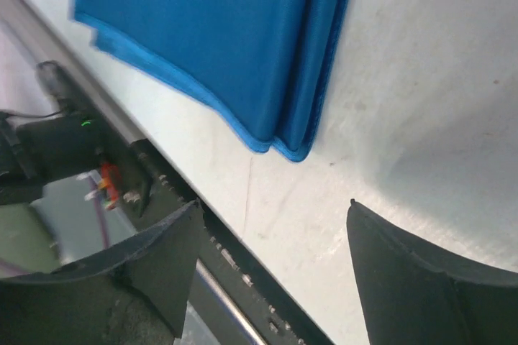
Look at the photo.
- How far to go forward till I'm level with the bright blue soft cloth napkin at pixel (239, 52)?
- Close to 3.3 in.
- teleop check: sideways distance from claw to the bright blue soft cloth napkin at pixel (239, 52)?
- From here, 0.8 in to the left.
